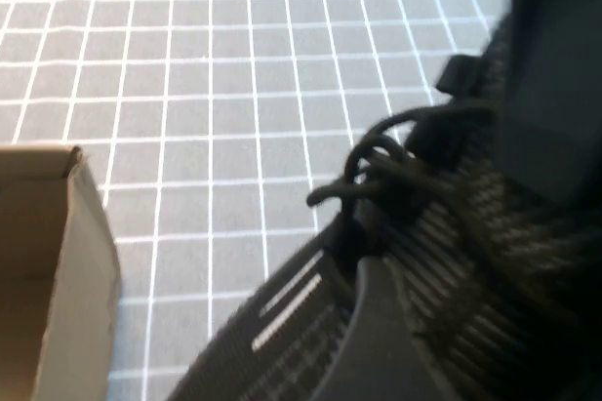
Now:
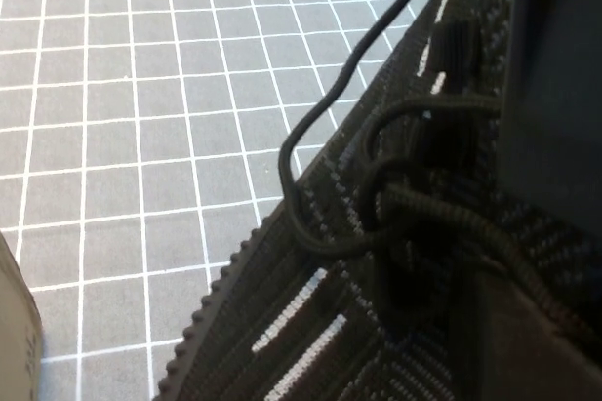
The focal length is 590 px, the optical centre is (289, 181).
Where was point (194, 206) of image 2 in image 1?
[256, 178]
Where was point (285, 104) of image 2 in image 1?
[345, 90]
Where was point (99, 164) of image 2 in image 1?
[175, 135]
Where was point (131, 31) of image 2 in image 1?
[210, 15]
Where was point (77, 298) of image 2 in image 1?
[152, 251]
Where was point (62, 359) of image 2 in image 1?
[136, 302]
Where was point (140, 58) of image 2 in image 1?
[216, 40]
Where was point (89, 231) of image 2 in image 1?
[164, 194]
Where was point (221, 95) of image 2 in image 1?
[288, 78]
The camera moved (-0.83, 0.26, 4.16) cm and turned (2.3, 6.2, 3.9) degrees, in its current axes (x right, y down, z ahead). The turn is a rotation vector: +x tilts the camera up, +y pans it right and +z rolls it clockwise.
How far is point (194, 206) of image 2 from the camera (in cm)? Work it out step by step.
Same point in image 1: (256, 178)
Lens distortion: small
Without the rotation = (256, 178) rotated by (-2.3, -6.2, -3.9) degrees = (192, 206)
Disparity in x = 192 - 194 = -2 px, too small to triangulate
Depth ≈ 41.7 cm
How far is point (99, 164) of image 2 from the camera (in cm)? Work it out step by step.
Same point in image 1: (175, 135)
Lens distortion: small
Without the rotation = (175, 135) rotated by (-2.3, -6.2, -3.9) degrees = (105, 168)
Disparity in x = 105 - 99 = 6 px, too small to triangulate
Depth ≈ 43.7 cm
